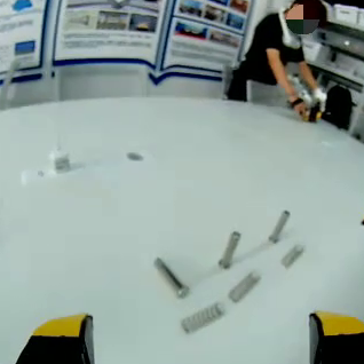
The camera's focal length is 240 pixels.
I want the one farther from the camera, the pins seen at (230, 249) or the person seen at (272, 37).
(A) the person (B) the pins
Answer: A
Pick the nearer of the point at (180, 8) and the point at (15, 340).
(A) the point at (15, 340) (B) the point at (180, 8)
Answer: A
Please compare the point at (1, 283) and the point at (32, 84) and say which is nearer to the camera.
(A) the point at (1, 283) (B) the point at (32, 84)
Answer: A
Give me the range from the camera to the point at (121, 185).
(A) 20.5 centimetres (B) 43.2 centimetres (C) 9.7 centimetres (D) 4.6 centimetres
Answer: B
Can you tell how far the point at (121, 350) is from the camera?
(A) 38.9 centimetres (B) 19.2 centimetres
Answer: B
